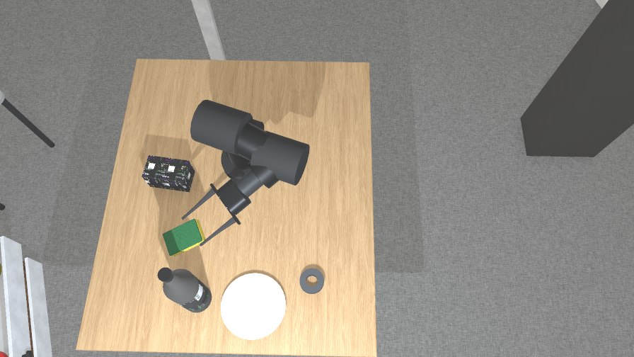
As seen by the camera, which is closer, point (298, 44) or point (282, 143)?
point (282, 143)

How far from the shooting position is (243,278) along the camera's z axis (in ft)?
4.262

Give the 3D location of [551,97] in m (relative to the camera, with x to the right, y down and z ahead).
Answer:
(1.066, -0.368, 2.177)

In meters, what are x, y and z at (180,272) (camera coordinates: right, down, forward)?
(-0.314, 0.215, 1.099)

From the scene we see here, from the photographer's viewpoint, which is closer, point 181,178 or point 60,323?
point 181,178

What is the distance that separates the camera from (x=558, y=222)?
7.530 feet

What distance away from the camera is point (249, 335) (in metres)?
1.241

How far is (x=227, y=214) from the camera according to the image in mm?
1387

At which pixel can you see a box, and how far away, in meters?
(168,173), 1.354 meters

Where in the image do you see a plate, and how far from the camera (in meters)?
(252, 306), 1.279 meters

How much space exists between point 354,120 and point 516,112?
4.611ft

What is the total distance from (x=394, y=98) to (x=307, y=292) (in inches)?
60.81

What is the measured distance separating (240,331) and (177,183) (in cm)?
44.6

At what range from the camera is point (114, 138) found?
2.486 metres

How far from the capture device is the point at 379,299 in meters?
2.153

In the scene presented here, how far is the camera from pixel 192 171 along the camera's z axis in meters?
1.418

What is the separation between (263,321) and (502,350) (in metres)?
1.290

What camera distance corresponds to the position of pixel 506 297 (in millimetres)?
2156

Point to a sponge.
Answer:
(184,237)

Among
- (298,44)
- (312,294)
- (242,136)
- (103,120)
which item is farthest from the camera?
(298,44)
